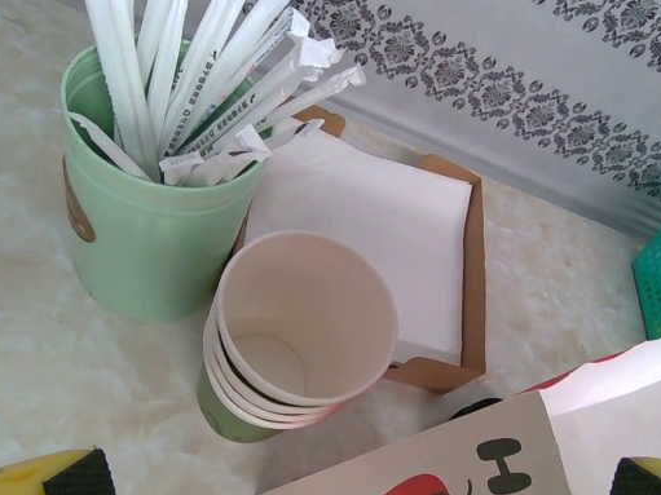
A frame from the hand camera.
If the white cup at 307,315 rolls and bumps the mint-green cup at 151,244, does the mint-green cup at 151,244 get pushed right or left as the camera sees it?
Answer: Left.
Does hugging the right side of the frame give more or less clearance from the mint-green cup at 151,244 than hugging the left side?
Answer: More.
